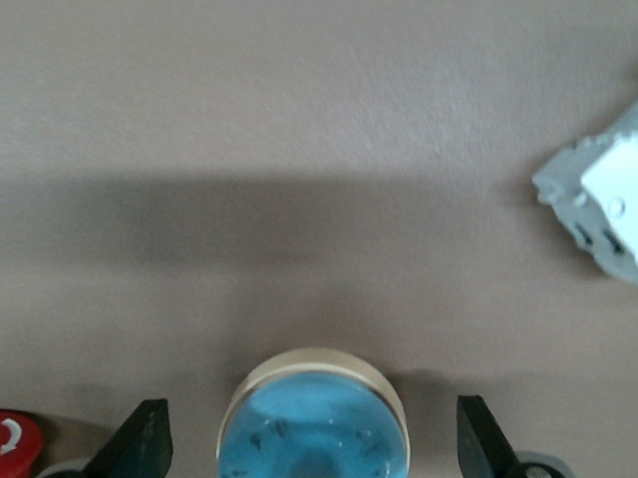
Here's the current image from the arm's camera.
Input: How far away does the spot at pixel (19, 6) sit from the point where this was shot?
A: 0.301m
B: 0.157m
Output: B
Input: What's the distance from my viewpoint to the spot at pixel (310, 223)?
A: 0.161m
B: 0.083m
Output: A
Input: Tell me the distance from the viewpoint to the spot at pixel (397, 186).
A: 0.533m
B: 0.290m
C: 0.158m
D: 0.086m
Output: C
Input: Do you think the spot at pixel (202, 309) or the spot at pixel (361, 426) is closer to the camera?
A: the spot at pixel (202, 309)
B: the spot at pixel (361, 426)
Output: B
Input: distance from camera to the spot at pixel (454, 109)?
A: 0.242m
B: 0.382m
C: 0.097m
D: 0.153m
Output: D
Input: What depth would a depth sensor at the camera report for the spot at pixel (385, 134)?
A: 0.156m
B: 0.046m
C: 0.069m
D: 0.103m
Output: A
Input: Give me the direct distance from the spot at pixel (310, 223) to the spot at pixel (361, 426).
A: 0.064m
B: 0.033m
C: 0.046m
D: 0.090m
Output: A
